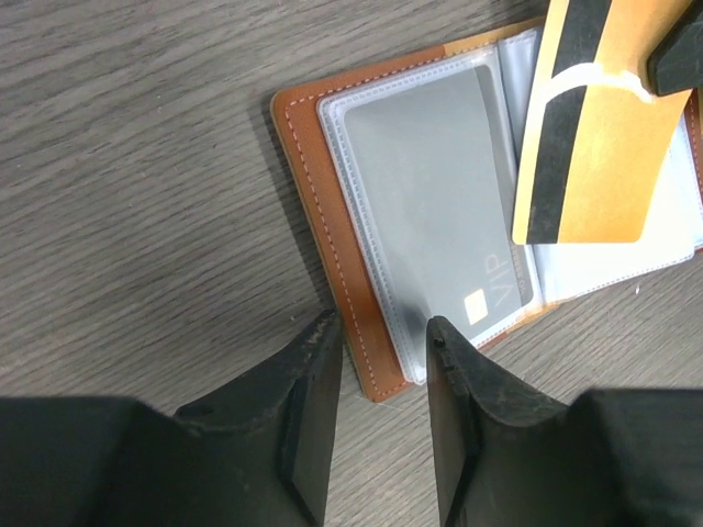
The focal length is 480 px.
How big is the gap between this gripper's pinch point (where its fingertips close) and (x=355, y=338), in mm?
10

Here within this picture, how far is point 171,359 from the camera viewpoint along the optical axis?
0.137 m

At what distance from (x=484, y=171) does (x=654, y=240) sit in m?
0.076

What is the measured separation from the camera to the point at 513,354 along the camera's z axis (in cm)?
18.3

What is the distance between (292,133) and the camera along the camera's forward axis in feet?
0.418

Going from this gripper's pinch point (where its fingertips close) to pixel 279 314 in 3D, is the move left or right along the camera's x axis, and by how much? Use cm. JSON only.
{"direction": "left", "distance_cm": 3.1}

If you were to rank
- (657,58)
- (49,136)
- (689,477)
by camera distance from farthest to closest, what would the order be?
(657,58) > (49,136) > (689,477)

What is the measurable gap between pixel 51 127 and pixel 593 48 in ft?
0.493

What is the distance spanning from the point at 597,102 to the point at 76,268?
159 mm

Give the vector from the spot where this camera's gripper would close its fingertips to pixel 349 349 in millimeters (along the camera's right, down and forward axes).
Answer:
(-10, 9, 7)

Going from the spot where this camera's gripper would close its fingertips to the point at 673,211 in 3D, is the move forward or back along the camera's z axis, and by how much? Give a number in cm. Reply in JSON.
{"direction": "forward", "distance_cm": 1.9}

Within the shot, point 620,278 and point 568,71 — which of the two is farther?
point 620,278

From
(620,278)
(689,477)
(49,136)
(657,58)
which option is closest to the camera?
(689,477)

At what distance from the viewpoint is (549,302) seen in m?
0.174

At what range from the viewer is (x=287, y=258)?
0.143 m

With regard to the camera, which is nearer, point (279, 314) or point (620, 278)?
point (279, 314)

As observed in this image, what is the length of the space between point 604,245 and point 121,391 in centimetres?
16.5

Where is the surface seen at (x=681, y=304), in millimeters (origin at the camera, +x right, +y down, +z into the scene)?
(160, 20, 216)

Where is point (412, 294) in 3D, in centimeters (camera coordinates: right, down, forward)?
(2.0, 1.0, 15.0)

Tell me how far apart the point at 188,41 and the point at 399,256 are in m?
0.080

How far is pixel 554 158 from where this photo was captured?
0.154 meters

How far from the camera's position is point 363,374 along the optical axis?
154mm

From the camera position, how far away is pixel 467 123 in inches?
5.72

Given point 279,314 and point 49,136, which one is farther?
point 279,314

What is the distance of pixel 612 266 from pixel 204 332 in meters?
0.145

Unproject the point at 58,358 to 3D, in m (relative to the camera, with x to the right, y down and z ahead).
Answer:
(-0.075, 0.024, 0.127)

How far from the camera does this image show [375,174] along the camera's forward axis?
137 millimetres
